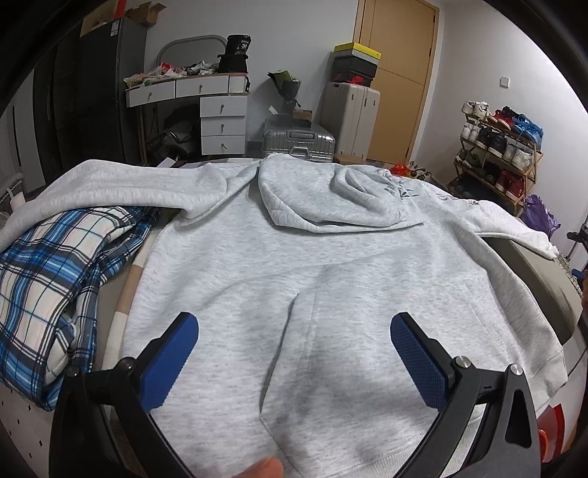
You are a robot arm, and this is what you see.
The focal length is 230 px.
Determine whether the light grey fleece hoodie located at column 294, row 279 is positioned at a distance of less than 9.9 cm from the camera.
No.
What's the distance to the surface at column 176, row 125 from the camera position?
Around 142.7 cm.
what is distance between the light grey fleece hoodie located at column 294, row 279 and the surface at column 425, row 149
Around 249.6 cm.
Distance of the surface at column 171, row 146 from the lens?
Around 142.2 cm.
